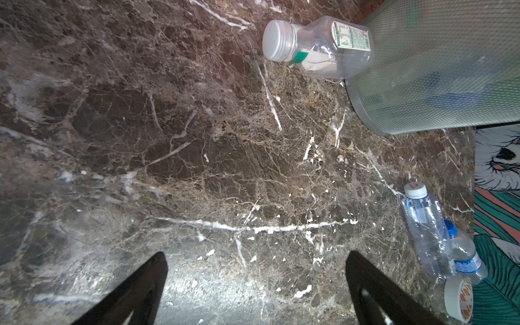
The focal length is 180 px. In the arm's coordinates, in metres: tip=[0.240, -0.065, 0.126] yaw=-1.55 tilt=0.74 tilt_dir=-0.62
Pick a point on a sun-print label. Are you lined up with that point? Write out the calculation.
Sun-print label: pixel (351, 37)
Where the gripper would land if it went straight down: (201, 218)
Gap right in the picture: about 0.173 m
Gap up in the picture: about 0.211 m
Picture right, in the arm's axes = (cos(yaw), sin(yaw)) = (cos(-1.55), sin(-1.55)) = (0.021, -1.000)
Picture up, in the arm's axes = (-sin(yaw), cos(yaw)) = (1.000, 0.021)
Move = gap right * picture right + gap up * picture up = 0.173 * (0.021, -1.000) + 0.211 * (1.000, 0.021) = (0.215, -0.169) m
New position = tip + move = (0.240, -0.065) + (0.215, -0.169) = (0.455, -0.234) m
Length of the move = sqrt(0.215^2 + (-0.169)^2) = 0.273 m
Lined up (within 0.02 m)? 0.273 >= 0.02, so no
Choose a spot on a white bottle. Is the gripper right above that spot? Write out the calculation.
White bottle: pixel (329, 48)
Where the gripper would land if it went straight down: (201, 218)
Gap right in the picture: about 0.137 m
Gap up in the picture: about 0.189 m
Picture right, in the arm's axes = (cos(yaw), sin(yaw)) = (cos(-1.55), sin(-1.55)) = (0.021, -1.000)
Picture up, in the arm's axes = (-sin(yaw), cos(yaw)) = (1.000, 0.021)
Move = gap right * picture right + gap up * picture up = 0.137 * (0.021, -1.000) + 0.189 * (1.000, 0.021) = (0.192, -0.133) m
New position = tip + move = (0.240, -0.065) + (0.192, -0.133) = (0.432, -0.198) m
Length of the move = sqrt(0.192^2 + (-0.133)^2) = 0.234 m
Lined up (within 0.02 m)? 0.234 >= 0.02, so no
